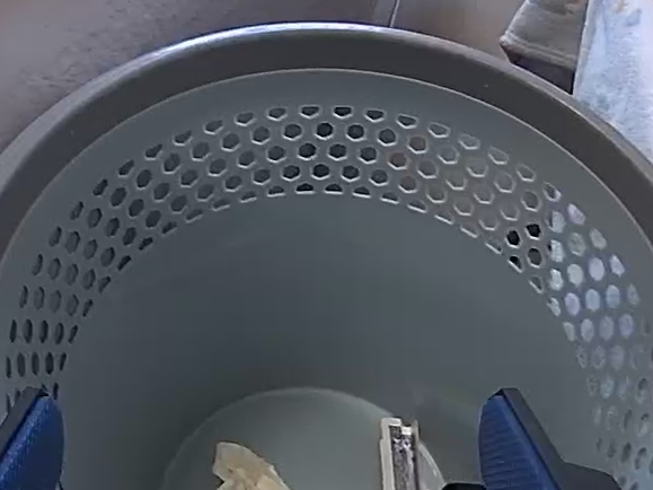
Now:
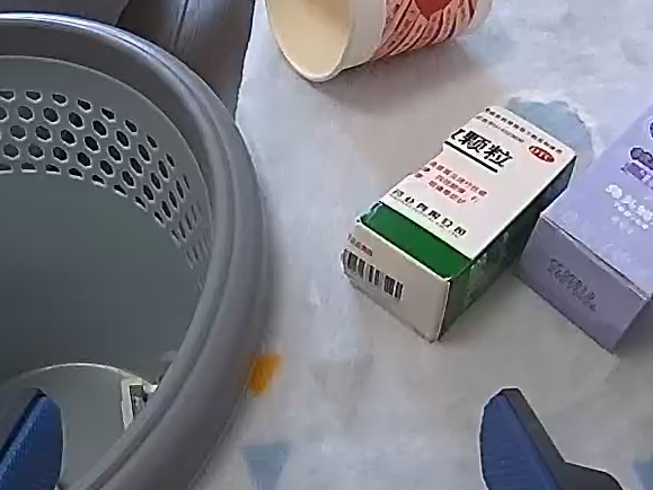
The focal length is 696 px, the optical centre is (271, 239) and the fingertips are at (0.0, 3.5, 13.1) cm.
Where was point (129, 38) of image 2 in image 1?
[573, 103]
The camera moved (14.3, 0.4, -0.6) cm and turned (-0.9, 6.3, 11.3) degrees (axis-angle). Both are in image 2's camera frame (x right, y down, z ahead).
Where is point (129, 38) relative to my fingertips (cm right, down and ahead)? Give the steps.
Same point in image 1: (573, 103)
Lens distortion: too large to triangulate
Depth by eye ≈ 27.4 cm
Right of the camera ≈ -5.8 cm
Down from the camera ≈ -8.3 cm
Offset = (right, down, depth) - fingertips = (-5.8, -8.3, 27.4) - (0.0, 3.5, 13.1) = (-5.8, -11.8, 14.3) cm
If I closed now, would that point be between the fingertips? no
